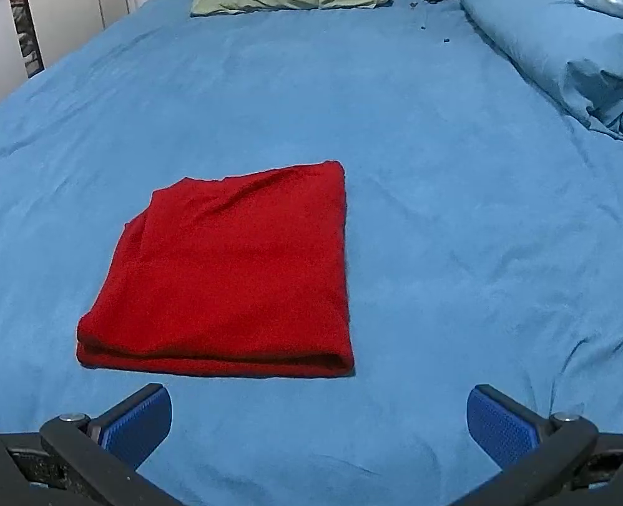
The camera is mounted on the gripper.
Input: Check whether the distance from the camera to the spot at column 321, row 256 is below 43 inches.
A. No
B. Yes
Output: B
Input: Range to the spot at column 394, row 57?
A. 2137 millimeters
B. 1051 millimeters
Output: B
